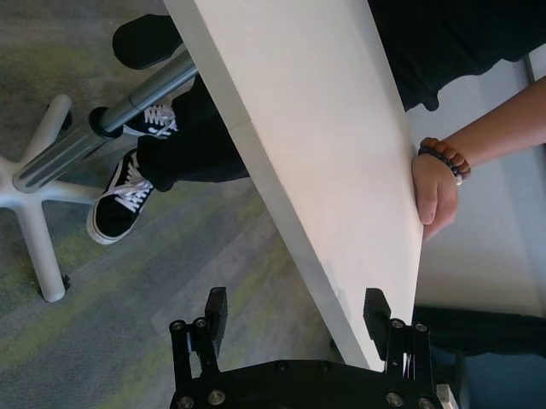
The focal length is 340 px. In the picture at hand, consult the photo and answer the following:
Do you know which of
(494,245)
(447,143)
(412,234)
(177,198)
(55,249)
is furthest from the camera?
(494,245)

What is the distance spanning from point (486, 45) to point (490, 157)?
201 millimetres

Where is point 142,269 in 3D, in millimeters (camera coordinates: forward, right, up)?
(955, -370, -180)

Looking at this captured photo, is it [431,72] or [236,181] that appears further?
[236,181]

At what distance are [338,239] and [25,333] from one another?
80.1cm

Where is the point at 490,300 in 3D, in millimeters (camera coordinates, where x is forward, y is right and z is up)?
(1413, 924, -399)

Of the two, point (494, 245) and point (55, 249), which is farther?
point (494, 245)

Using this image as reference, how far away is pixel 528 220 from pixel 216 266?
1.140 metres

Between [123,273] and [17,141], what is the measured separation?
406 mm

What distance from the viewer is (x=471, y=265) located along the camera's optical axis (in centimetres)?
138.3

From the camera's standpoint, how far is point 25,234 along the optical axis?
70.1 centimetres

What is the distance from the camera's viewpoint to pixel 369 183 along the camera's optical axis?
28.5 centimetres

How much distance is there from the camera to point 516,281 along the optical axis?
4.360ft

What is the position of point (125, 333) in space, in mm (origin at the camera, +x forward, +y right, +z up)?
(879, -387, -335)

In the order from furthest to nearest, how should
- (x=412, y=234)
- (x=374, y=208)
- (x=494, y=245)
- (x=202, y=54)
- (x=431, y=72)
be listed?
(x=494, y=245)
(x=431, y=72)
(x=412, y=234)
(x=374, y=208)
(x=202, y=54)

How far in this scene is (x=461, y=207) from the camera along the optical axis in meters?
1.300

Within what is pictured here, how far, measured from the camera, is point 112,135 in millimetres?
491

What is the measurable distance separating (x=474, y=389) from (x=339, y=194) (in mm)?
1661

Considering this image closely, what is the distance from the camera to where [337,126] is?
0.824ft

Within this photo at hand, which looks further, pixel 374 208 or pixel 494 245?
pixel 494 245

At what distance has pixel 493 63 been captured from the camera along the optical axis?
0.547 meters

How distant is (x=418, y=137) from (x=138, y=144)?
0.988 m

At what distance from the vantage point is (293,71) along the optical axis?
20.8 centimetres
